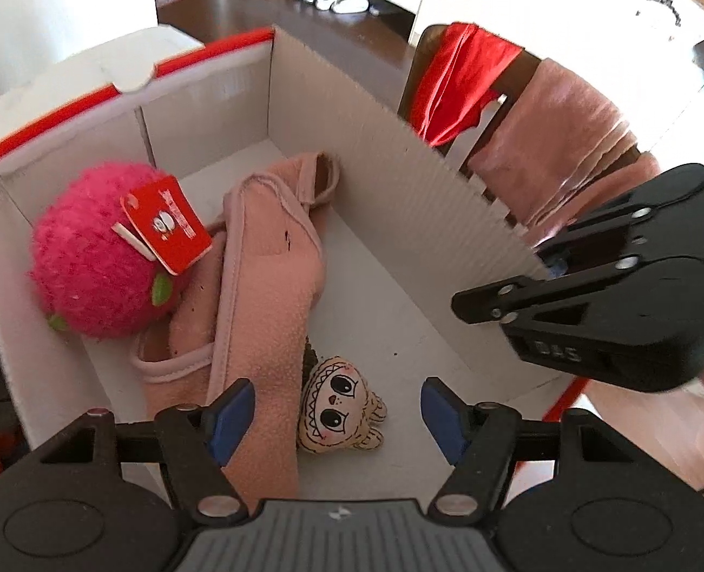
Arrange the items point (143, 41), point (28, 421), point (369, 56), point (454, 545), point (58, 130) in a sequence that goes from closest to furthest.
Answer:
1. point (454, 545)
2. point (28, 421)
3. point (58, 130)
4. point (143, 41)
5. point (369, 56)

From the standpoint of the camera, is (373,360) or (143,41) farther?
(143,41)

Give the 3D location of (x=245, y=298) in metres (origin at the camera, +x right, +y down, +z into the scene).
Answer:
(-0.057, 0.007, 0.213)

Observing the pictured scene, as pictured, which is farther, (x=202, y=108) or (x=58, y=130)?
(x=202, y=108)

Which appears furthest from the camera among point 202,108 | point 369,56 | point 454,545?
point 369,56

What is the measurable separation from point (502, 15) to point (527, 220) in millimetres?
1386

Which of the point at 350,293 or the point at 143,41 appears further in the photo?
the point at 143,41

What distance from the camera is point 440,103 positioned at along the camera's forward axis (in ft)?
1.627

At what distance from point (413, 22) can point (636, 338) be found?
2.112 meters

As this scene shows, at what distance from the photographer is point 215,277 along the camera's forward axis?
0.224 meters

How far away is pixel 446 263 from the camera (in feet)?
0.756

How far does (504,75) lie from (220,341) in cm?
46.7

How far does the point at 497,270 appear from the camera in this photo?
0.202 meters

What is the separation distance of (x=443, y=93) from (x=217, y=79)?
343mm

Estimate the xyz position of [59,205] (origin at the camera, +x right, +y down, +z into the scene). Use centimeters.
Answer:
(-15.0, -4.1, 16.6)

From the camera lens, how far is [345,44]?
1.705 m

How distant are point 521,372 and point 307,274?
13.7 cm

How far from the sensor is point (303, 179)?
0.251 m

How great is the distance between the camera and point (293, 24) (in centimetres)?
174.8

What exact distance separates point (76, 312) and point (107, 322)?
0.061ft

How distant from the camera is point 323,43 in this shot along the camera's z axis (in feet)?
5.533

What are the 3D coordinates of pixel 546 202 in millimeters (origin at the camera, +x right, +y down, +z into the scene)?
(264, -113, 498)

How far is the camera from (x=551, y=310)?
13.8 centimetres
